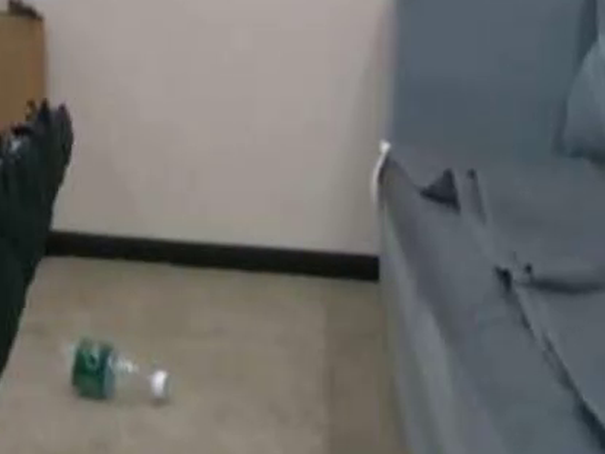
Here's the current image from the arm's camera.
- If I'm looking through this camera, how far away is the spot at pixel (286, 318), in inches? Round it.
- 61 inches
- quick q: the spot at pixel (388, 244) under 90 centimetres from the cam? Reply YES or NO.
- NO
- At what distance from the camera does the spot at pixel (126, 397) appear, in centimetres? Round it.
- 120 centimetres
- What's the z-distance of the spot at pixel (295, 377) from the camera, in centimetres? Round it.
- 132 centimetres
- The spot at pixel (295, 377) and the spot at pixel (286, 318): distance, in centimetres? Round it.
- 23 centimetres
